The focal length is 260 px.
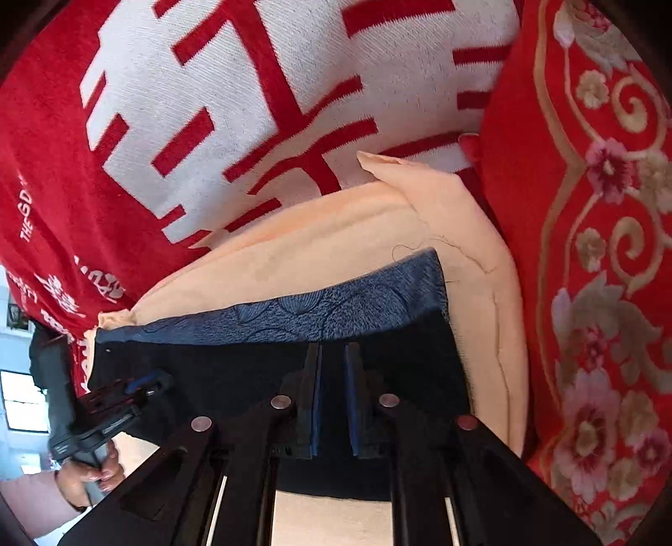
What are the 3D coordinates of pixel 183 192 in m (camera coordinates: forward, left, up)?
(0.173, 0.117, 0.075)

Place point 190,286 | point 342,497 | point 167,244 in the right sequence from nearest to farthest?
point 342,497
point 167,244
point 190,286

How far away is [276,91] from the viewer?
109 millimetres

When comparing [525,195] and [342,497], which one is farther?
[342,497]

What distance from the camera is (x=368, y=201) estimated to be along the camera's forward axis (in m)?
0.19

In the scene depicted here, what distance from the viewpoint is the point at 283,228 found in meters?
0.22

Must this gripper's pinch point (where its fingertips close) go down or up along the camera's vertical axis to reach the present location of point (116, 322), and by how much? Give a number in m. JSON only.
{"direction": "down", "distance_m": 0.053}

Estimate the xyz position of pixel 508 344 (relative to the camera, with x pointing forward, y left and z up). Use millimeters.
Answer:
(122, -104, -34)

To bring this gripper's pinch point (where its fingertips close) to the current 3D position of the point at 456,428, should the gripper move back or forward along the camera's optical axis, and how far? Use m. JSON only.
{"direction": "back", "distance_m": 0.069}

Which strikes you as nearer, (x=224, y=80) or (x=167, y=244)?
(x=224, y=80)

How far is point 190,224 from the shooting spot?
20.9 centimetres

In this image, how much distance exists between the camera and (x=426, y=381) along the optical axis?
0.13 m

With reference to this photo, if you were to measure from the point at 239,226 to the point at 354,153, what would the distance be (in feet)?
0.42

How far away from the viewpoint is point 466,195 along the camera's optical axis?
0.15 metres

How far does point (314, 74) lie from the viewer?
0.334 feet

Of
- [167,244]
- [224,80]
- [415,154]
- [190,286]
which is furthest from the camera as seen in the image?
[190,286]

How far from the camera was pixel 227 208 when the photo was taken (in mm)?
200

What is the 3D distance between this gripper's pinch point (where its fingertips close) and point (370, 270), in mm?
77

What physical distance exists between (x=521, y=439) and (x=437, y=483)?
0.11 m

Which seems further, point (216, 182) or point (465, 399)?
point (216, 182)

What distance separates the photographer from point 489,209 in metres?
0.15

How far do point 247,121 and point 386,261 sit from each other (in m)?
0.13

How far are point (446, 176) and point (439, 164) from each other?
0.01 m

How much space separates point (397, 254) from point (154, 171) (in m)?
0.20

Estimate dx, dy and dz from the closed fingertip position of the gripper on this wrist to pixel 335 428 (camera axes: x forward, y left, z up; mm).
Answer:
(14, -3, -51)

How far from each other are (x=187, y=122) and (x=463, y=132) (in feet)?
0.61

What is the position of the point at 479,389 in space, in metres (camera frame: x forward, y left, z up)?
(0.125, -0.088, -0.061)
